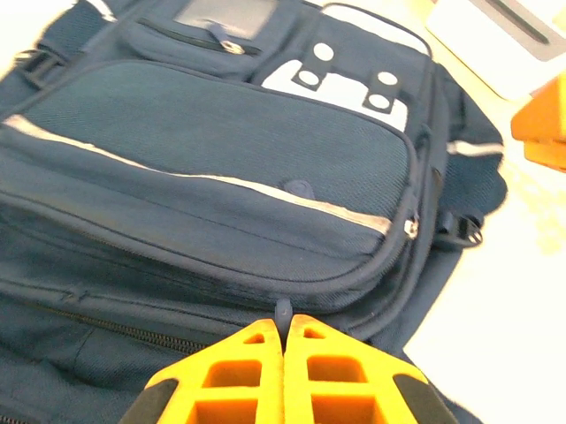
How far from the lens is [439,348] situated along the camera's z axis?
0.920 ft

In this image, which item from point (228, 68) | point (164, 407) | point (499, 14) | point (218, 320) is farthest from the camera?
point (499, 14)

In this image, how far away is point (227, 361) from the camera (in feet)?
0.234

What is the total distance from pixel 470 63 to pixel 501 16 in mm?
69

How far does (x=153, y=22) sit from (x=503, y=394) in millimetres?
419

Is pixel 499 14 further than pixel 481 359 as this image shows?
Yes

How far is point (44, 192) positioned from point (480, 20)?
540 millimetres

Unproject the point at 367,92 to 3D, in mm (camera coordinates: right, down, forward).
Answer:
(72, -96, 280)

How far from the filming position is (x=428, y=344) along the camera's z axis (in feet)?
0.919

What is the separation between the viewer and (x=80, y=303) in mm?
181

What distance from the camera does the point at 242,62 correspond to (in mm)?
280

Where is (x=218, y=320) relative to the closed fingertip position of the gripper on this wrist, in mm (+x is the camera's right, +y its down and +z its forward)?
(-32, 22, 81)

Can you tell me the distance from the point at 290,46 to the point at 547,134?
20.3cm

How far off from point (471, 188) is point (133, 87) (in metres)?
0.267

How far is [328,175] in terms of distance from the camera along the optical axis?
0.205m

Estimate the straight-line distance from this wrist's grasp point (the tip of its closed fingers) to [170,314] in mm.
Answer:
102

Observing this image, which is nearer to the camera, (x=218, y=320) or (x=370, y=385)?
(x=370, y=385)

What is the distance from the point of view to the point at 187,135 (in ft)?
0.712

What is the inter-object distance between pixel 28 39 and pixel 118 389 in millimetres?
343

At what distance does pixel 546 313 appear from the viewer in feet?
1.056

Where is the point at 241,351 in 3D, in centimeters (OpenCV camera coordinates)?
(-0.8, 3.0, 7.3)

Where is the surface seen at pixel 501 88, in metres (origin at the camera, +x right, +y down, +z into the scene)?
(0.306, -0.167, 0.469)

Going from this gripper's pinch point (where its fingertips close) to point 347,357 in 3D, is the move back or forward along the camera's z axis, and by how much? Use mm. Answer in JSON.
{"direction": "back", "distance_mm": 23}

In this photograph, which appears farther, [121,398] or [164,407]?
[121,398]

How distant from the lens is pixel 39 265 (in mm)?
185

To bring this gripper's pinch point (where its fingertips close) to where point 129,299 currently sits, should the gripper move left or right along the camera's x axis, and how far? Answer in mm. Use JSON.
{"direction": "left", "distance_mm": 79}

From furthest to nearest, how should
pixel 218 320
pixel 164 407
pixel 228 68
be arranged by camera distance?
pixel 228 68
pixel 218 320
pixel 164 407
